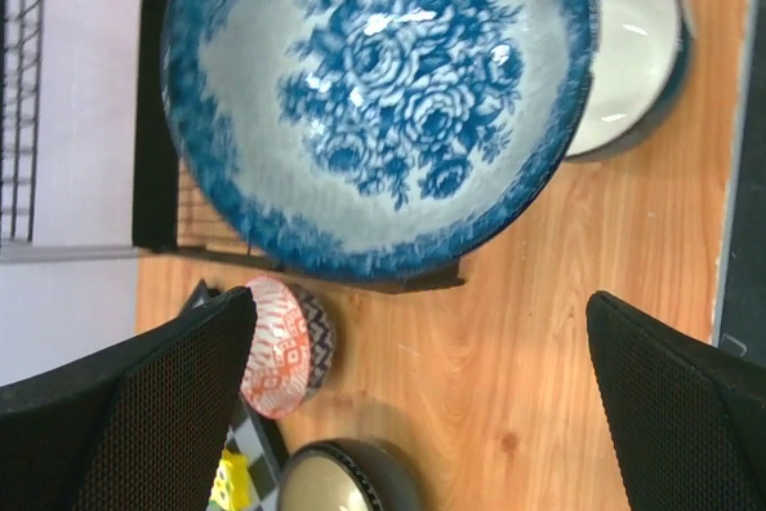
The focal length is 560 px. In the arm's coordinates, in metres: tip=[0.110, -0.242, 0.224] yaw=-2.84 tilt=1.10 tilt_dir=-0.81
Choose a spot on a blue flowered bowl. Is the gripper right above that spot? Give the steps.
Blue flowered bowl: pixel (378, 79)
Where the gripper would land: (672, 281)
Error right in the image: about -0.034 m
Error up in the image: about 0.070 m
Image right, in the arm's axes = (cos(yaw), sin(yaw)) = (cos(-2.84), sin(-2.84)) = (-0.955, -0.297)
Image up, in the arm's axes = (-sin(yaw), cos(yaw)) = (0.297, -0.955)
Move = error right * image right + error up * image up = -0.034 * (-0.955, -0.297) + 0.070 * (0.297, -0.955) = (0.053, -0.057) m
Goal = tip + move = (0.110, -0.242) + (0.053, -0.057) = (0.163, -0.299) m
Length of the move = sqrt(0.053^2 + (-0.057)^2) = 0.078 m
Lined up (within 0.02 m)? 0.078 >= 0.02, so no
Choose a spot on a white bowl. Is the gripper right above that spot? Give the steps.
White bowl: pixel (641, 63)
Where the gripper would land: (672, 281)
Error right in the image: about 0.006 m, after correcting for the viewing angle (in raw pixels, the point is left of the landing spot)
Error up in the image: about 0.104 m
Image right, in the arm's axes = (cos(yaw), sin(yaw)) = (cos(-2.84), sin(-2.84)) = (-0.955, -0.297)
Image up, in the arm's axes = (-sin(yaw), cos(yaw)) = (0.297, -0.955)
Move = error right * image right + error up * image up = 0.006 * (-0.955, -0.297) + 0.104 * (0.297, -0.955) = (0.025, -0.101) m
Goal = tip + move = (0.110, -0.242) + (0.025, -0.101) = (0.135, -0.343) m
Length of the move = sqrt(0.025^2 + (-0.101)^2) = 0.104 m
Lined up (within 0.02 m)? 0.104 >= 0.02, so no
